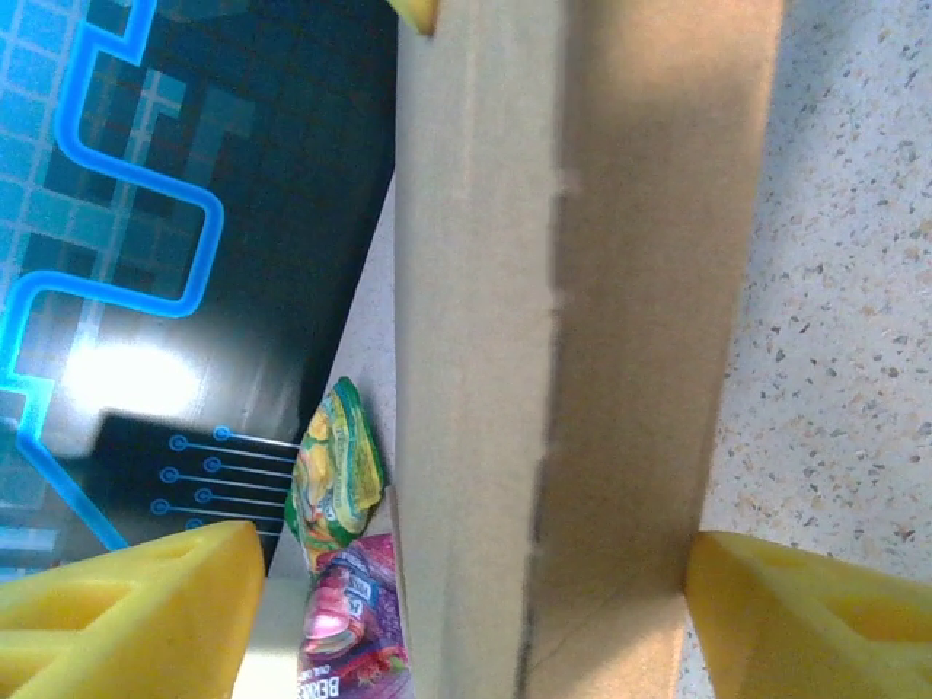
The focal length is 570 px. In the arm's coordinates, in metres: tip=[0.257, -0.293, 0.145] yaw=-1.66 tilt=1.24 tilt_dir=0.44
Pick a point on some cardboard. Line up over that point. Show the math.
Cardboard: pixel (580, 139)
Going straight down, the gripper lands at: (865, 597)
Gap right in the image ≈ 0.053 m (measured in the arm's xy plane; from this camera angle, the point appears left of the landing spot)
Gap up in the image ≈ 0.034 m
Image right, in the arm's axes = (cos(yaw), sin(yaw)) = (cos(-1.66), sin(-1.66)) = (-0.089, -0.996)
Image up, in the arm's axes = (-sin(yaw), cos(yaw)) = (0.996, -0.089)
Move = gap right × image right + gap up × image up = 0.053 × (-0.089, -0.996) + 0.034 × (0.996, -0.089) = (0.029, -0.056) m
Target = tip + move = (0.257, -0.293) + (0.029, -0.056) = (0.286, -0.349) m
Distance to move = √(0.029² + (-0.056)²) = 0.063 m
Lined up to begin with (within 0.02 m)? 0.063 ≥ 0.02, so no
